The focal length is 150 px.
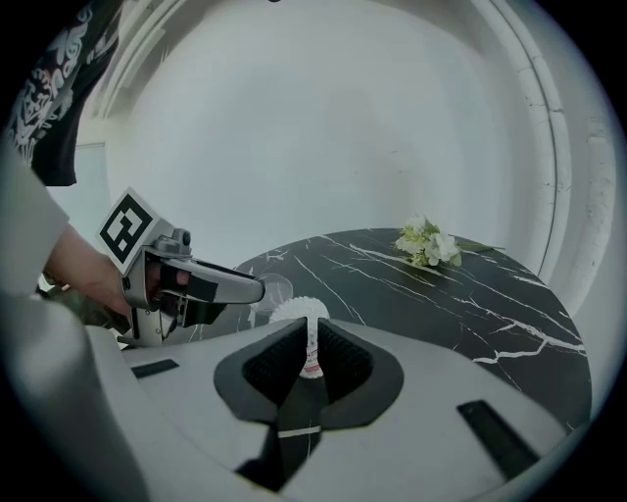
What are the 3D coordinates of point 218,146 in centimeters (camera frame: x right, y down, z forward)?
(-46.2, -50.0, 56.9)

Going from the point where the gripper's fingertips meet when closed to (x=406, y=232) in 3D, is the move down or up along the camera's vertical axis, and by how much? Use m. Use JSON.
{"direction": "up", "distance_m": 0.085}

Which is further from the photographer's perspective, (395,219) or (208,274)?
(395,219)

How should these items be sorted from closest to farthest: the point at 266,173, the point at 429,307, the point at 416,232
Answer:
the point at 429,307 < the point at 416,232 < the point at 266,173

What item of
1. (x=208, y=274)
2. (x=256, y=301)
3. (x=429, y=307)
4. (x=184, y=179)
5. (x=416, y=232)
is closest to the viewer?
(x=208, y=274)

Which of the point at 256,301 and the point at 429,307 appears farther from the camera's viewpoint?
the point at 429,307

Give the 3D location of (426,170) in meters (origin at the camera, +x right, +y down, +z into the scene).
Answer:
(0.420, -0.292, 0.433)

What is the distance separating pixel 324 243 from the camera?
52.0 cm

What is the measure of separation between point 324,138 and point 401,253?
1.619ft

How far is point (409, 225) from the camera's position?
0.27m

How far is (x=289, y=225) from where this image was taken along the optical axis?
0.65m

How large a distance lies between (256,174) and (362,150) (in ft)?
1.49

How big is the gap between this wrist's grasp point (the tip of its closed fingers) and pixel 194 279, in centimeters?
10.1

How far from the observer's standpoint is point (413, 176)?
18.03 inches

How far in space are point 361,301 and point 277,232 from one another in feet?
1.75

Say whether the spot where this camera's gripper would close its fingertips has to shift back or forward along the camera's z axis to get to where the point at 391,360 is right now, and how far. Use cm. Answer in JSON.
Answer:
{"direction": "back", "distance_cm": 5.5}

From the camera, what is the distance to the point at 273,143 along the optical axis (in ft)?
1.75

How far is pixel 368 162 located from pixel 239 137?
57.4cm

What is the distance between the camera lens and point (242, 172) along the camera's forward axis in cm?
59.9

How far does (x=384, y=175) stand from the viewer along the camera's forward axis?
1.608 feet

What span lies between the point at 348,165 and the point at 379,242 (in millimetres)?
319

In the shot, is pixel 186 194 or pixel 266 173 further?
pixel 186 194

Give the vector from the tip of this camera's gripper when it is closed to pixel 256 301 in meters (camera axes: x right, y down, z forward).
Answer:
(-0.055, 0.005, 0.045)

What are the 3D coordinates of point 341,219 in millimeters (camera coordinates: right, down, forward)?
(115, -121, 594)

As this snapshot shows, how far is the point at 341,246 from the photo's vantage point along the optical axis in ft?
1.51

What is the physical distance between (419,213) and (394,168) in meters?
0.20

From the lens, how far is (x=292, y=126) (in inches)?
19.47
